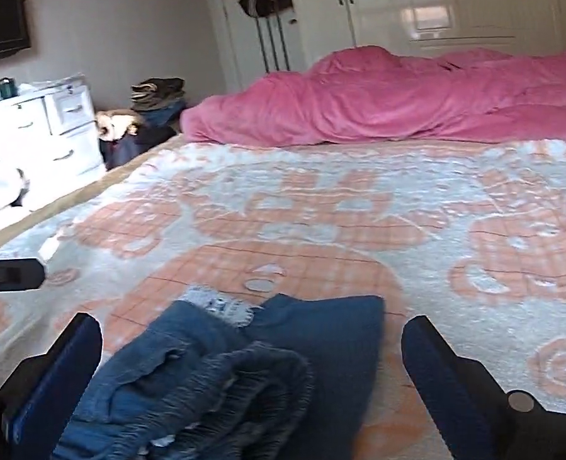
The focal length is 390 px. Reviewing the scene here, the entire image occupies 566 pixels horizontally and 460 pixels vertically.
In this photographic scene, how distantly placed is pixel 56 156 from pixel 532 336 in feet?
5.867

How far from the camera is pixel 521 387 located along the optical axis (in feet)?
0.672

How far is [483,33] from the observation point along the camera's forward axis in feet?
7.010

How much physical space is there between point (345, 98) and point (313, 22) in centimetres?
202.7

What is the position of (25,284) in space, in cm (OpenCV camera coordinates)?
(-15.3, 3.4, 19.2)

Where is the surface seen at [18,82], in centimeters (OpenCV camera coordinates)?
(-135.2, -75.3, 153.6)

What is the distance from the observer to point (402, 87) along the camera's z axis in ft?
2.728

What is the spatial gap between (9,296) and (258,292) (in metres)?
0.339

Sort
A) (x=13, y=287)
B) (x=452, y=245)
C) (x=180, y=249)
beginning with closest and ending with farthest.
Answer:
1. (x=13, y=287)
2. (x=452, y=245)
3. (x=180, y=249)

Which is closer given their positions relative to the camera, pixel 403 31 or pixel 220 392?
pixel 220 392

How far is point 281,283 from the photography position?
0.388 meters

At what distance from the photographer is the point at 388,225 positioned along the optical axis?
0.460 m

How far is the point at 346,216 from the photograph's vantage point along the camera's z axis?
50.3 centimetres

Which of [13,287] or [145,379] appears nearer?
[13,287]

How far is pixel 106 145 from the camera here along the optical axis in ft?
5.672

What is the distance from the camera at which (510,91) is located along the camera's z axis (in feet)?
2.380

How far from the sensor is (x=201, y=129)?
3.529 feet

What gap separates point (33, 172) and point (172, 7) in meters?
2.062

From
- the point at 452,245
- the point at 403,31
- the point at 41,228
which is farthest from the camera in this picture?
the point at 403,31

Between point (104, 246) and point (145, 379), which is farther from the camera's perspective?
point (104, 246)

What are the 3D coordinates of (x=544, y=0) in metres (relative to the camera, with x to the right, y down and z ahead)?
(1.837, -1.523, 1.830)

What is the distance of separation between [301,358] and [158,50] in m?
2.907

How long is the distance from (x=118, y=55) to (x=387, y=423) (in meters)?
2.634
